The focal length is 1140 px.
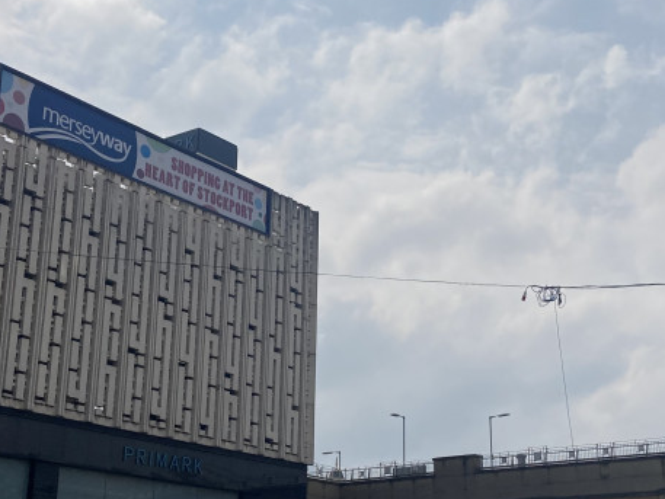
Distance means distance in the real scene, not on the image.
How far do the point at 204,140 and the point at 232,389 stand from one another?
368 inches

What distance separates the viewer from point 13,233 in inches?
1197

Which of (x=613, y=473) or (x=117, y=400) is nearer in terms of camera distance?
(x=117, y=400)

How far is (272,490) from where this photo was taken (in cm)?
3750

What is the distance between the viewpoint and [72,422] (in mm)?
30971

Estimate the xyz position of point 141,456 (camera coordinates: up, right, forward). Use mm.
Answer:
(-5956, -5477, 32942)

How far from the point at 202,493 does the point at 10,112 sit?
1285cm

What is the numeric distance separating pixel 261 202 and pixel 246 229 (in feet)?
4.17

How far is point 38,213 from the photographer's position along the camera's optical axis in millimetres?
31127

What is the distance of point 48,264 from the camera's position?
31.1 m

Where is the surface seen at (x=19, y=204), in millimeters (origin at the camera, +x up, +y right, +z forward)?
(1189, -8309, 30675)

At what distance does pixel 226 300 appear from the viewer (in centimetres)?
3669

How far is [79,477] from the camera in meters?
31.3

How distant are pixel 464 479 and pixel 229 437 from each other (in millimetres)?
10521

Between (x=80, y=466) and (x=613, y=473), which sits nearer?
(x=80, y=466)

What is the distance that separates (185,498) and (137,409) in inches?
136

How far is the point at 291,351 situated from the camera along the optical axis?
3909 centimetres

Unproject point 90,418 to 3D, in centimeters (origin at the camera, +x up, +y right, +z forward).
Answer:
(-466, -664, 3160)

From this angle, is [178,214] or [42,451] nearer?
[42,451]

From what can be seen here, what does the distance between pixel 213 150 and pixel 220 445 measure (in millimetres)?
10865

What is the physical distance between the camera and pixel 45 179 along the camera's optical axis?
31435mm
